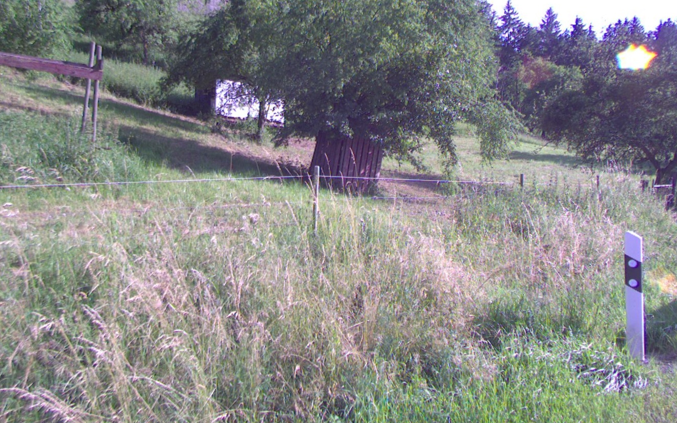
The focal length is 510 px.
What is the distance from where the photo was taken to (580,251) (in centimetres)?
724

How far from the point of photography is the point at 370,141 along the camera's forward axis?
1288 cm

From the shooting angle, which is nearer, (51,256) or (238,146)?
(51,256)

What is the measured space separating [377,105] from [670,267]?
692 centimetres

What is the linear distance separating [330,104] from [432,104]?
9.02ft

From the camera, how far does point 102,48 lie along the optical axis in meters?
7.15

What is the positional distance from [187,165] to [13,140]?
4.26 m

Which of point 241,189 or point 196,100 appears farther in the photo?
point 196,100

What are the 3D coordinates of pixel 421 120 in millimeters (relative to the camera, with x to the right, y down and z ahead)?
(2188, -2340, 13669)

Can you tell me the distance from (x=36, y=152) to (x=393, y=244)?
5195 millimetres

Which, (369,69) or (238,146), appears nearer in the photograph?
(369,69)

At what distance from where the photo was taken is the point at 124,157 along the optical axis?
801cm

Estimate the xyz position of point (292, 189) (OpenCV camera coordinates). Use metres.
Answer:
(-0.93, -0.43, 10.22)

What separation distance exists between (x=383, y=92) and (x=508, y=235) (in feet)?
17.4

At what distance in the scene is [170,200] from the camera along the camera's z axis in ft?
24.3

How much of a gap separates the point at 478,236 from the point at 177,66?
569 inches

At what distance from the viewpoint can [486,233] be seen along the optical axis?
8147mm

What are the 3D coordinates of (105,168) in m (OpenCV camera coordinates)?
(-3.64, -0.64, 7.65)

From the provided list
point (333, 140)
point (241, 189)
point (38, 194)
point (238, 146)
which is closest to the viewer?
point (38, 194)

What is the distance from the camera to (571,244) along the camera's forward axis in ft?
22.9

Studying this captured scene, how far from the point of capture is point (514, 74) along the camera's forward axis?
7586cm

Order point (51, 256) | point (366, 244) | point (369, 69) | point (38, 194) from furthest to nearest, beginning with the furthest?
point (369, 69), point (38, 194), point (366, 244), point (51, 256)

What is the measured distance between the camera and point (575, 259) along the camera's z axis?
6915 mm
